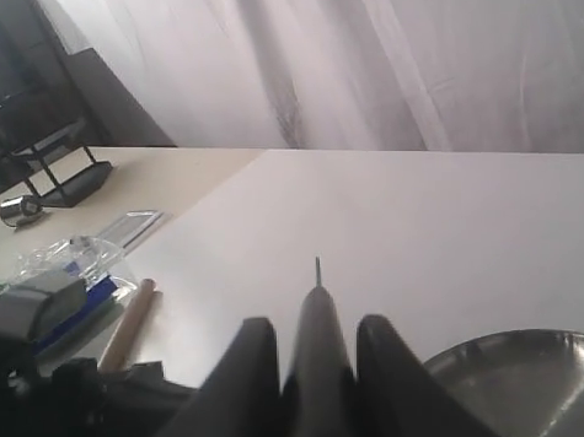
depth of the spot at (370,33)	117 cm
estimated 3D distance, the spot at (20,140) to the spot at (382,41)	151 cm
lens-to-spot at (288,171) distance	124 cm
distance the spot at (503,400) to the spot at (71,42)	227 cm
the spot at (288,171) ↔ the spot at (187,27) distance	70 cm
